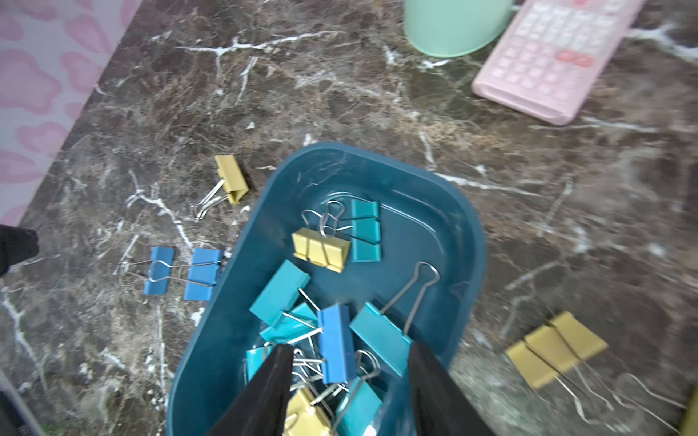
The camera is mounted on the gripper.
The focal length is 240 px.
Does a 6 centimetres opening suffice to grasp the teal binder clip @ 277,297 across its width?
yes

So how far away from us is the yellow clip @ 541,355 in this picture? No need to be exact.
roughly 17 centimetres

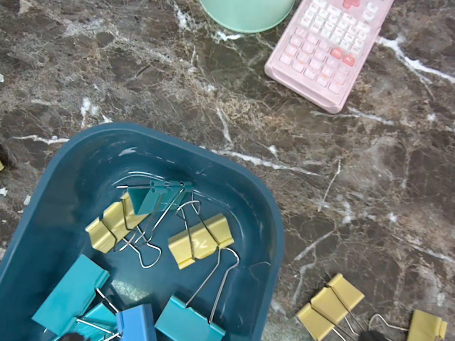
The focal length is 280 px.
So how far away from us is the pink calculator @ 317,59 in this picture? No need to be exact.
roughly 27 centimetres

